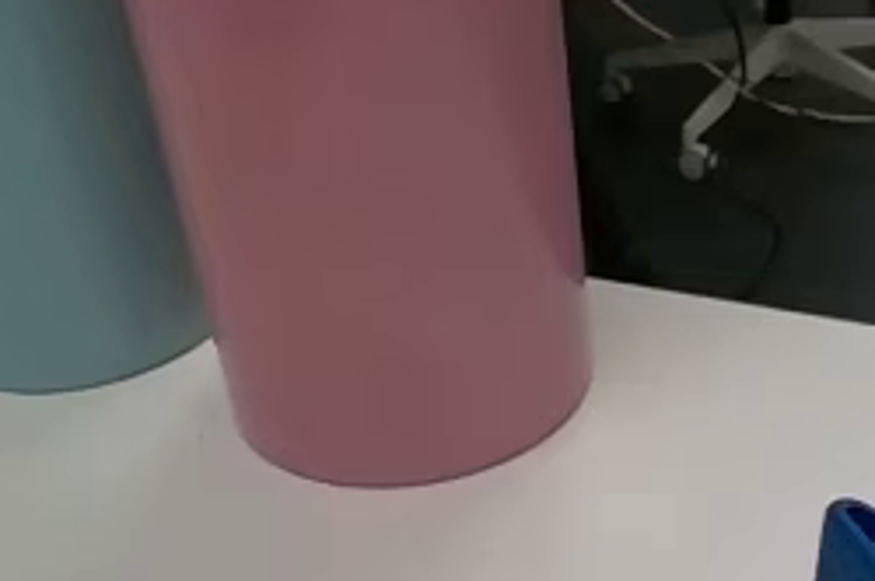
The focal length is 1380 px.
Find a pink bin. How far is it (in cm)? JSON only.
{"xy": [362, 127], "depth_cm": 44.5}
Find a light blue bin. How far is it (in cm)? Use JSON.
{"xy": [1, 106], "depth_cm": 55.2}
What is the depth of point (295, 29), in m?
0.431
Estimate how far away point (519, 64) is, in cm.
46.1
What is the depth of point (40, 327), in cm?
59.7
